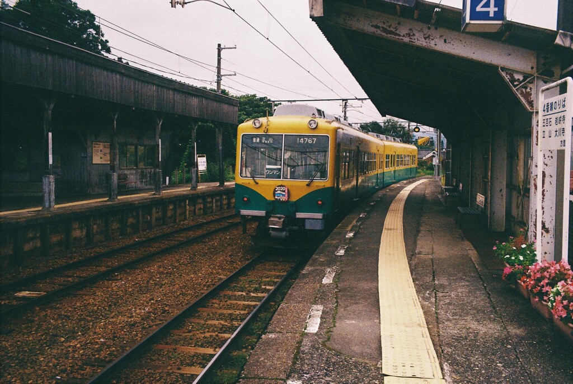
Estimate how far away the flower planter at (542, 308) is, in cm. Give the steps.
Endpoints: (530, 297), (552, 317)
Actual size: about 30.5 cm
Size in pixels = sqrt((552 - 530)^2 + (317 - 297)^2) = 30 px
Focal length: about 460 px
Depth = focal length * actual size / size in pixels = 460 * 30.5 / 30 = 467.7 cm
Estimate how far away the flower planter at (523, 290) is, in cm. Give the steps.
Endpoints: (517, 283), (529, 297)
Actual size: about 22.8 cm
Size in pixels = sqrt((529 - 517)^2 + (297 - 283)^2) = 18 px
Depth = focal length * actual size / size in pixels = 460 * 22.8 / 18 = 582.7 cm
